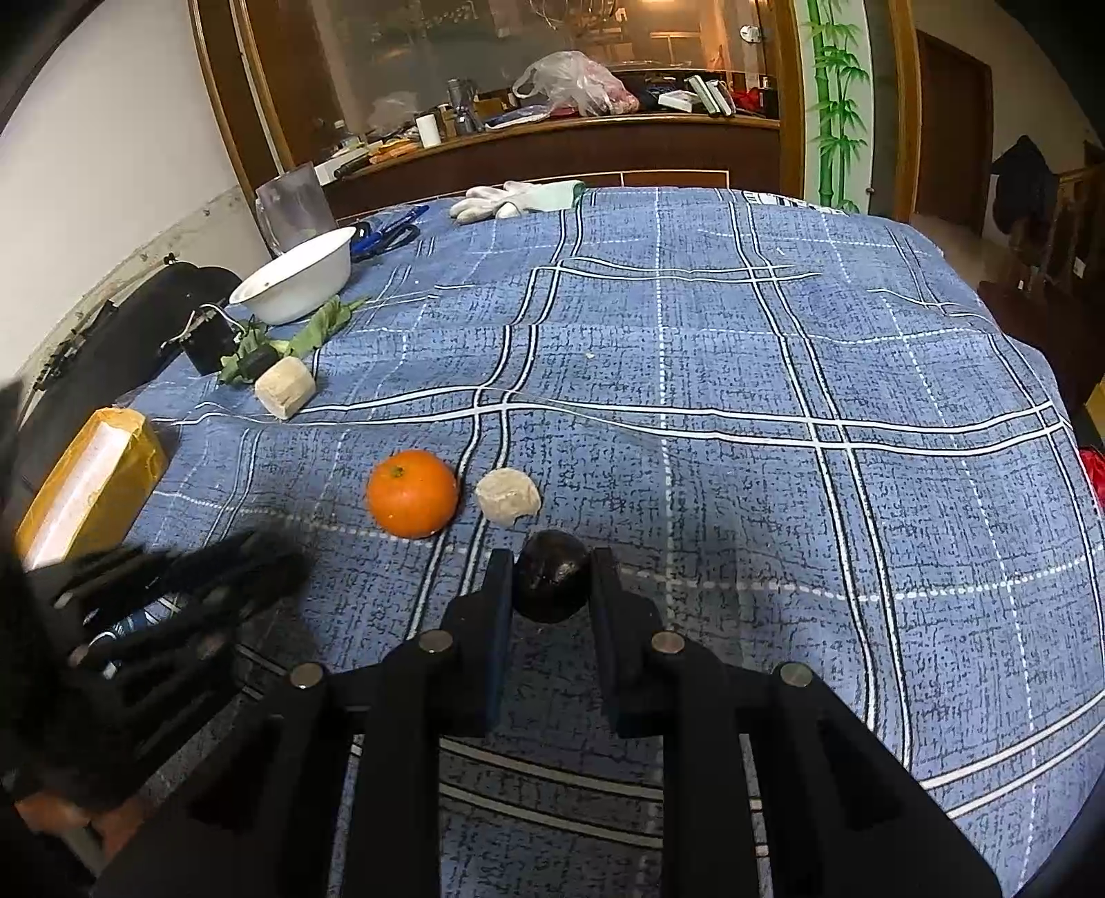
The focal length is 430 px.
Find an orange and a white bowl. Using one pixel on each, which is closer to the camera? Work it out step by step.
Orange: at (412, 494), depth ≈ 14.8 cm
White bowl: at (301, 278), depth ≈ 31.5 cm
Depths: 14.8 < 31.5
Closer to the camera: orange
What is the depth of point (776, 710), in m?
0.055
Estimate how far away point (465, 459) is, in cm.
18.5
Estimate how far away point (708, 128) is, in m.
0.545
